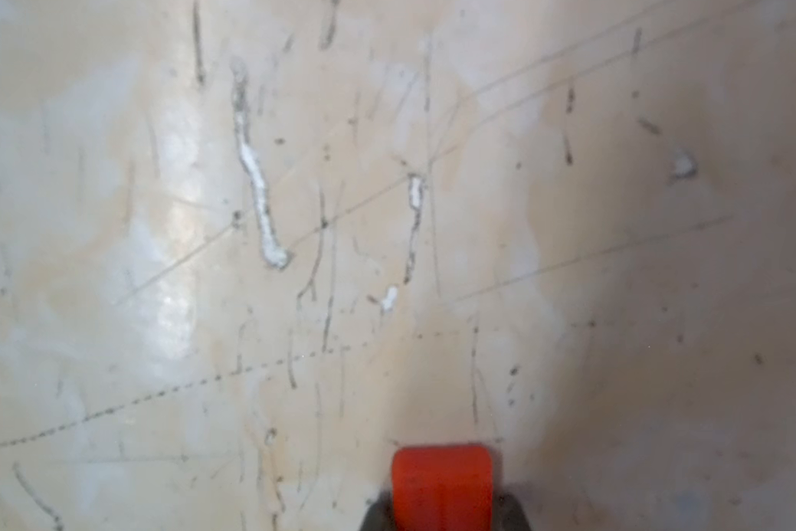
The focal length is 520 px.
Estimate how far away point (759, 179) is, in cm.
7.8
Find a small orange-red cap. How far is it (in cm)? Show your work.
Location: (443, 493)
Opposite edges: (392, 505), (492, 500)
Apparent size = sqrt((492 - 392)^2 + (505 - 500)^2) = 100 px
True size ≈ 1.7 cm
Depth = focal length * true size / apparent size = 520 * 1.7 / 100 = 8.8 cm
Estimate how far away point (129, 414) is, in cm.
8.9
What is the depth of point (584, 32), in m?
0.071
